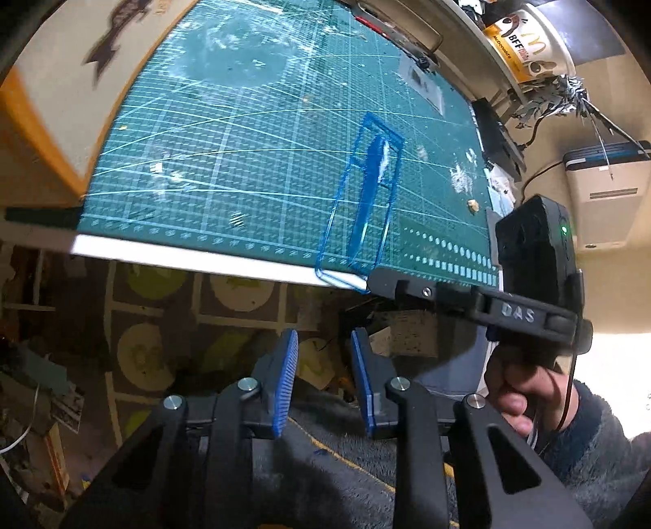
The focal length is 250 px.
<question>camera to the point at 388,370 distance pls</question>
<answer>0.087 metres</answer>
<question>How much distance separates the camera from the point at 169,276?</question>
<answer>0.734 metres</answer>
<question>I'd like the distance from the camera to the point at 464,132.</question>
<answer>0.360 metres</answer>
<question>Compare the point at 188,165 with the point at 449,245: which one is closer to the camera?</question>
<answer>the point at 188,165</answer>
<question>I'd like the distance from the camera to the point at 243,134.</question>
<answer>0.150 metres</answer>
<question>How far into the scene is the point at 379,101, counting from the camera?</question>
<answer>0.232 metres</answer>
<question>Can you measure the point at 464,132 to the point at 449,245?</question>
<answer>0.268 metres</answer>
